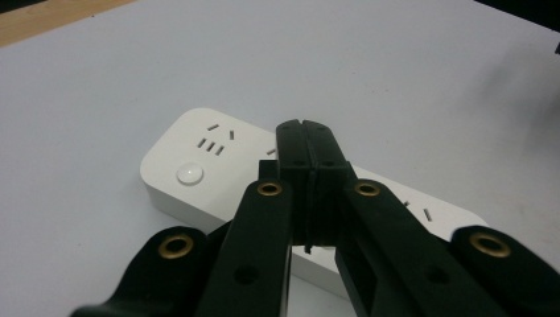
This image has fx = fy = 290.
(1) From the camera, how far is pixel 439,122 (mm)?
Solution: The distance between the lens and pixel 439,122 is 254 mm.
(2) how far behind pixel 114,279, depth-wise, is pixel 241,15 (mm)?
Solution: Seen from the camera, pixel 241,15 lies further off than pixel 114,279 by about 173 mm.
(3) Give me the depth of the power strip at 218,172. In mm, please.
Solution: The picture puts the power strip at 218,172 at a depth of 170 mm.
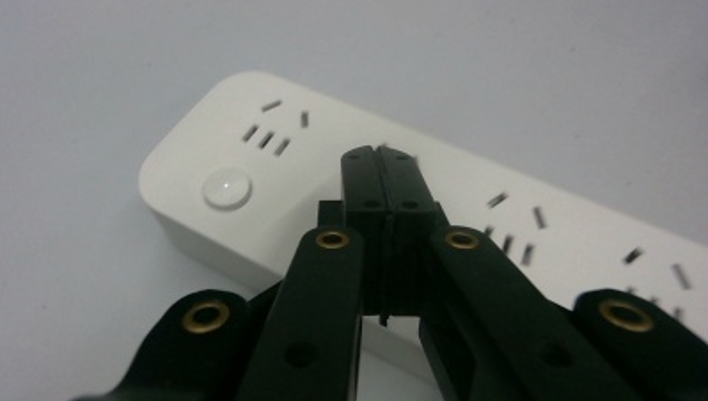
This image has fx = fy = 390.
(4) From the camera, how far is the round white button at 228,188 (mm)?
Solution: The distance between the lens and the round white button at 228,188 is 120 mm.
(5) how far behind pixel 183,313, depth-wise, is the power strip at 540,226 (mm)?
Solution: Seen from the camera, the power strip at 540,226 lies further off than pixel 183,313 by about 60 mm.
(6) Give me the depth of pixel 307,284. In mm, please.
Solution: The picture puts pixel 307,284 at a depth of 65 mm.
